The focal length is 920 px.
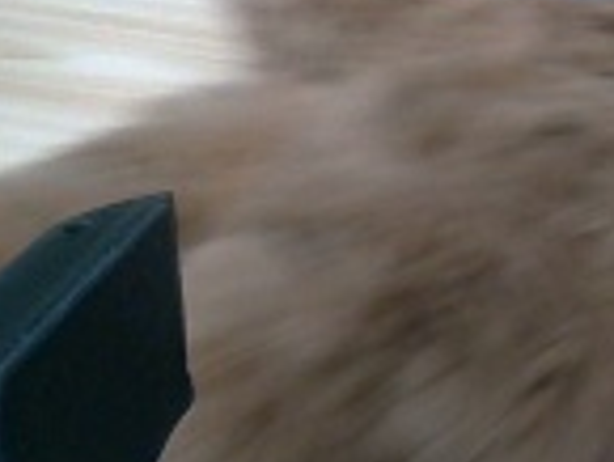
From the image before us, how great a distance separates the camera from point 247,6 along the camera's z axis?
290mm

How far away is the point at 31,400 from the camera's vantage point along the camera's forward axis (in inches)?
2.94

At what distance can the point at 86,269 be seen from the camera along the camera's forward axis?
8.6 centimetres

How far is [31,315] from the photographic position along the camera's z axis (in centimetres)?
7.9

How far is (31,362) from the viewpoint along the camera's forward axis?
0.246 feet

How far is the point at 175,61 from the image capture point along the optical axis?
0.312 m

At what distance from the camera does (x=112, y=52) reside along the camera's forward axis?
32.3 cm
